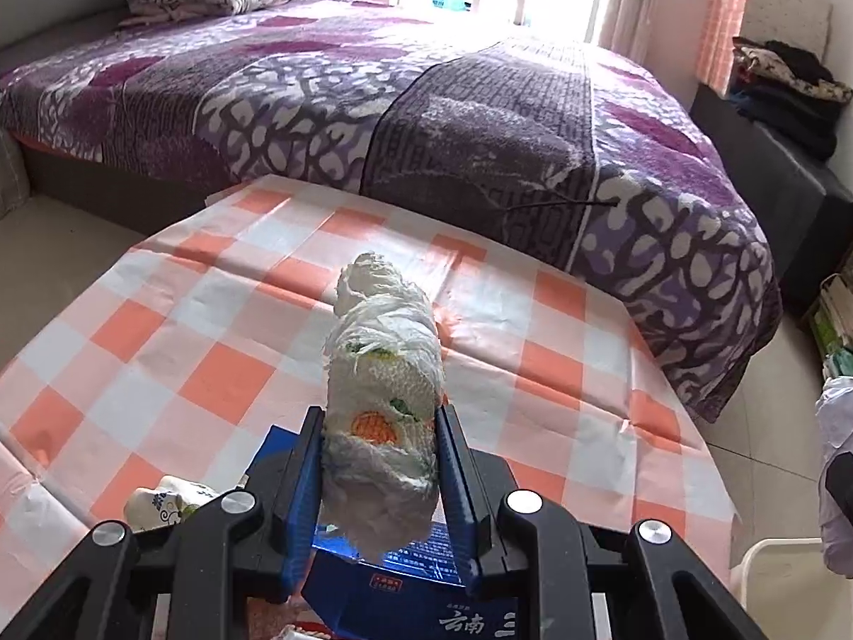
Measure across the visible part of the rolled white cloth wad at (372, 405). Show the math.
Real span ≈ 2.8 cm
Edge pixels: (326, 405), (437, 407)
Span in pixels = √((437 - 326)² + (407 - 405)²) = 111 px
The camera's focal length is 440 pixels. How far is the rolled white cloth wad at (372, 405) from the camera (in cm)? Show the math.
Depth = focal length × real span / span in pixels = 440 × 2.8 / 111 = 11.1 cm
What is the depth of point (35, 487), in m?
0.220
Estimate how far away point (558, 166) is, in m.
0.435
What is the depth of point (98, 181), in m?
0.772
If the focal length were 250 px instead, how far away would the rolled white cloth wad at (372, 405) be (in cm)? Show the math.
Depth = focal length × real span / span in pixels = 250 × 2.8 / 111 = 6.3 cm
